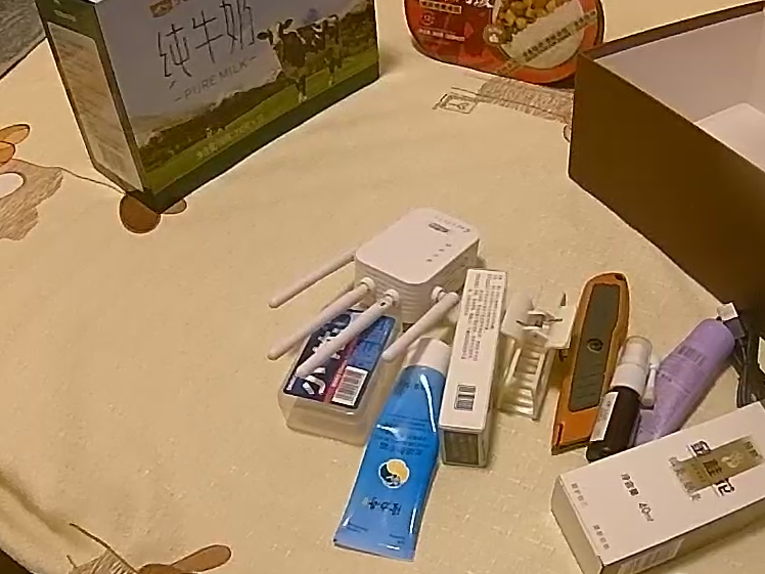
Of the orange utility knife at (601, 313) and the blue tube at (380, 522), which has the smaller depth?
It's the blue tube.
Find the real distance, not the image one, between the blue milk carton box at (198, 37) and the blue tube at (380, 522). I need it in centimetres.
They're about 40.4cm apart.
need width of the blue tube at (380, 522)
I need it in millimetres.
I'd put it at 43mm.
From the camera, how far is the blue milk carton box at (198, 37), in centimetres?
Its depth is about 53.8cm.
